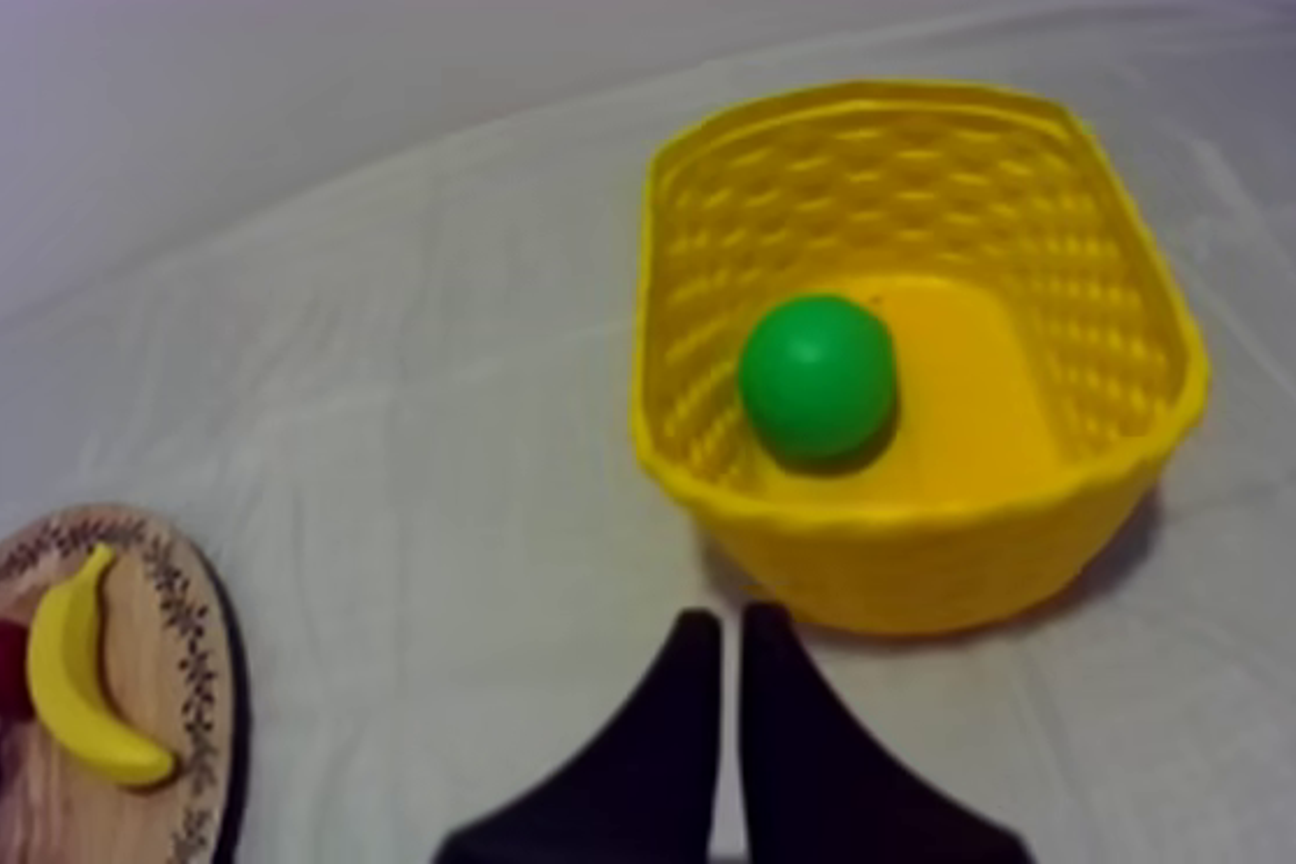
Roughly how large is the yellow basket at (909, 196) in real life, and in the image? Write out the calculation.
Real size ~ 17.9 cm
Edge pixels: (637, 357), (1206, 357)
Size in pixels = 1206 - 637 = 569 px
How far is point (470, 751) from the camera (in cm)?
30.9
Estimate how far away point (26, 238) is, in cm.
51.1
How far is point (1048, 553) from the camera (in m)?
0.27
